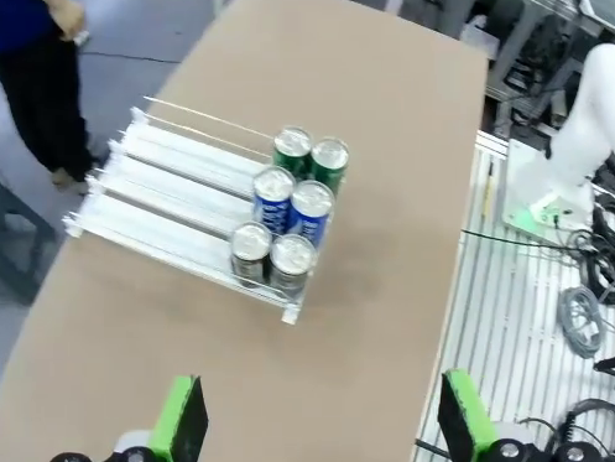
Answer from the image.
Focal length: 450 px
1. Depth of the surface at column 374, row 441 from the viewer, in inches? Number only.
22.3
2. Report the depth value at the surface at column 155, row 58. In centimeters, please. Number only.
201.4
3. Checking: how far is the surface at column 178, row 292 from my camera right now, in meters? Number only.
0.626
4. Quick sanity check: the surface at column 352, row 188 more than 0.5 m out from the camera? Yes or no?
Yes.
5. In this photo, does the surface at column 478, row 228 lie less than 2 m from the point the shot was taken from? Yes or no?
Yes.
